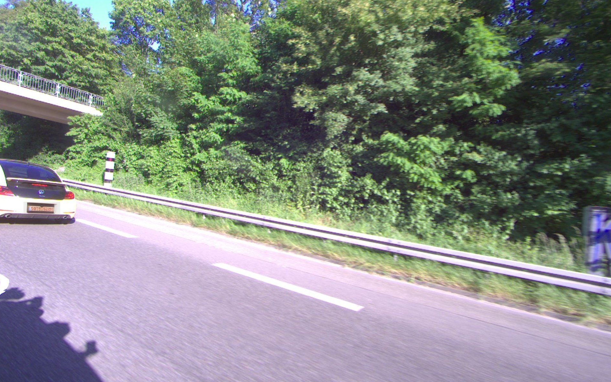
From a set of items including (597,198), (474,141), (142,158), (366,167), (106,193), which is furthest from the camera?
(142,158)

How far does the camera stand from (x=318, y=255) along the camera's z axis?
28.3 ft

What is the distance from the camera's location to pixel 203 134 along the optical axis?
16.3m

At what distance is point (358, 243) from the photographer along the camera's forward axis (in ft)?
27.1

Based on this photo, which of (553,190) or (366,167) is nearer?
(553,190)

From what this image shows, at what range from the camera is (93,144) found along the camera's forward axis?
21072 millimetres

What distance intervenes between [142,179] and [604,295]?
57.5 ft

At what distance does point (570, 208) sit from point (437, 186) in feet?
11.2

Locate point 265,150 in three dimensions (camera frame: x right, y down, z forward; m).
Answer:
(-1.83, -1.78, 14.57)

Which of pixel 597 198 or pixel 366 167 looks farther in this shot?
pixel 366 167

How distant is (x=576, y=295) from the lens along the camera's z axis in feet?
19.3

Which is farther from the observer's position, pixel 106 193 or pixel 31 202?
pixel 106 193

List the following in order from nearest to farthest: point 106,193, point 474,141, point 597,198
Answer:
point 597,198, point 474,141, point 106,193

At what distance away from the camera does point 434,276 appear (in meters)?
7.15

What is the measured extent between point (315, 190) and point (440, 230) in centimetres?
518

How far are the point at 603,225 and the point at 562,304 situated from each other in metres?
2.96

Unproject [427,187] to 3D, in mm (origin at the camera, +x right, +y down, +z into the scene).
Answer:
(4145, -111, 10787)

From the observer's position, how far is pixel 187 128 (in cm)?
1945

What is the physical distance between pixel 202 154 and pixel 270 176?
449 cm

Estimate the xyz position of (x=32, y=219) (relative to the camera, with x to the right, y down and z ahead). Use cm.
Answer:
(-571, 58, 665)

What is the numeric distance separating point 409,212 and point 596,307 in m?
5.71

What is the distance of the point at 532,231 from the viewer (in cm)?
899

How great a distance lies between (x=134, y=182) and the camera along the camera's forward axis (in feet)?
53.3
